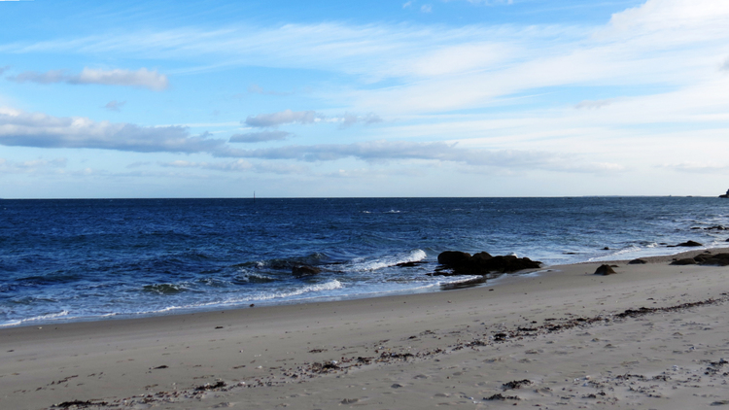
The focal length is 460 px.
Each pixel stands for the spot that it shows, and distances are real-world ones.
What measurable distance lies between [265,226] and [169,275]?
32.2m

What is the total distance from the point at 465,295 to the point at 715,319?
23.3 feet

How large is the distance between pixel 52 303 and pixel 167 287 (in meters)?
3.65

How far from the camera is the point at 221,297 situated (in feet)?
52.6

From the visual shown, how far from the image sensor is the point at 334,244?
108 ft

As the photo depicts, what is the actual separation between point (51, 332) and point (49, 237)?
3170 centimetres

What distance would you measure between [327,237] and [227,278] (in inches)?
741

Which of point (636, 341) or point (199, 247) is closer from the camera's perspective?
point (636, 341)

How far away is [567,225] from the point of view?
51.9 metres

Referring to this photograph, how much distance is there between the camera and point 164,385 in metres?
6.62

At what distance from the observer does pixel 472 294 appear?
1514cm

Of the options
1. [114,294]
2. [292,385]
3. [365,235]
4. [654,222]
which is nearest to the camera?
[292,385]

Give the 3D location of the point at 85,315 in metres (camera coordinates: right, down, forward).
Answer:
(-7.94, 3.13, 13.16)

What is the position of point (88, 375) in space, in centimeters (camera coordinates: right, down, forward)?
(-432, 268, 727)

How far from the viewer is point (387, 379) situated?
6.16m

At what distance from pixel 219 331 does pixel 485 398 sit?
7.00 m

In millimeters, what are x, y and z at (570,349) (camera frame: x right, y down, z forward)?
(3208, 2252, 7227)

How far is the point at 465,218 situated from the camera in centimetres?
6838

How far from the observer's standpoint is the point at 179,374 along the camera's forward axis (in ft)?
23.4

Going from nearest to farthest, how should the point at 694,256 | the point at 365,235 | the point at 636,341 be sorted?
the point at 636,341
the point at 694,256
the point at 365,235

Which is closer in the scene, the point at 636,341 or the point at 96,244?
the point at 636,341

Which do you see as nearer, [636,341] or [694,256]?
[636,341]

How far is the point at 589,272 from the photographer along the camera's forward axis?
1917cm
